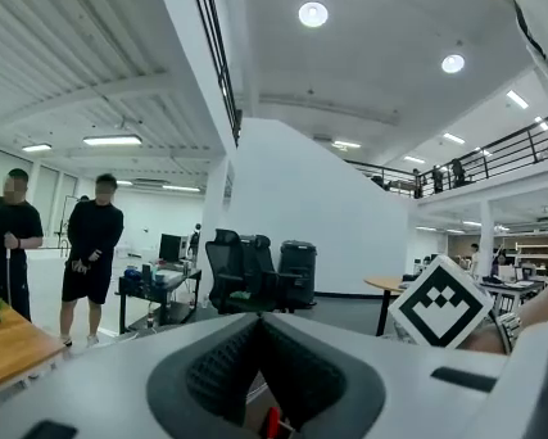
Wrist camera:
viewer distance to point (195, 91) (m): 1.5
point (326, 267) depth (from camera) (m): 3.8
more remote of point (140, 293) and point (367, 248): point (367, 248)
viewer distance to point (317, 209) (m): 3.9
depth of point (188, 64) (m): 1.2
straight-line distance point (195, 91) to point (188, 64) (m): 0.3
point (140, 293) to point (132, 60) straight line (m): 2.3
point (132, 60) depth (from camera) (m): 1.3
